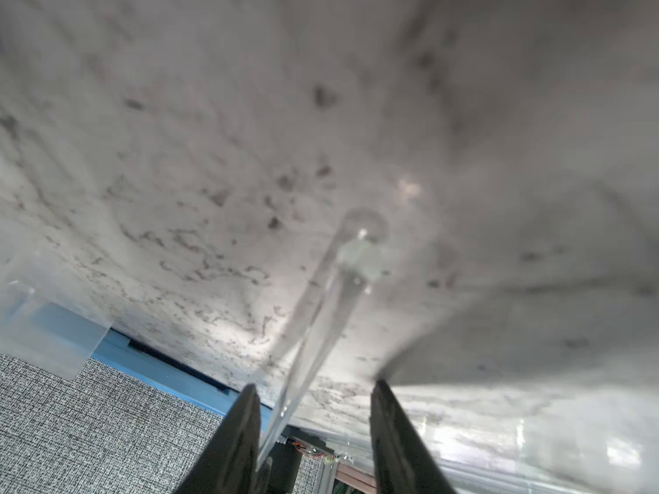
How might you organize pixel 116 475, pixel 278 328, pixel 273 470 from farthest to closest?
pixel 116 475, pixel 273 470, pixel 278 328

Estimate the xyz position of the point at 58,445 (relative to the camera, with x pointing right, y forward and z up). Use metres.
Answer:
(-0.536, 0.562, -0.367)

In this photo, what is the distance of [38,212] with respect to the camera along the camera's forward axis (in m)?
0.079

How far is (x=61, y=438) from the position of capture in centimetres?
56.6

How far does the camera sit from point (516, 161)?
2.8cm

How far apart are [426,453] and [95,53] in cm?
8.9

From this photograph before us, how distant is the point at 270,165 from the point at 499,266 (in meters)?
0.032

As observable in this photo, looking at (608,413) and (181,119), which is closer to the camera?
(181,119)

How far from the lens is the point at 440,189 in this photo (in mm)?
32

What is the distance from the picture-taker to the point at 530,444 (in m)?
0.098

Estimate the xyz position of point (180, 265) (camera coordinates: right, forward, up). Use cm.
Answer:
(-3.9, 7.4, -0.5)

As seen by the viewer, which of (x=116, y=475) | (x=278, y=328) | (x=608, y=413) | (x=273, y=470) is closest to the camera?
(x=608, y=413)

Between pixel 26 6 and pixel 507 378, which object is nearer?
pixel 26 6

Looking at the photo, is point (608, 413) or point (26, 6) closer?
point (26, 6)

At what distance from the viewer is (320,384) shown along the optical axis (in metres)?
0.131

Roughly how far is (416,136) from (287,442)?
0.519 meters

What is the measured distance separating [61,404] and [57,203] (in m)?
0.773

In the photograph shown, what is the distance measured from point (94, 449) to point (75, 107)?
812 mm

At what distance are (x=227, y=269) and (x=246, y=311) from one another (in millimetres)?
23

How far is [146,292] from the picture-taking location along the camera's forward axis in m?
0.107

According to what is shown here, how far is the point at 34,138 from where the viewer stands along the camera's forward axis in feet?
0.160

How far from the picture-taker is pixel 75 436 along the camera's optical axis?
0.577m

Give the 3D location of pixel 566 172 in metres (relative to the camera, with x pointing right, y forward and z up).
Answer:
(0.021, 0.027, 0.006)
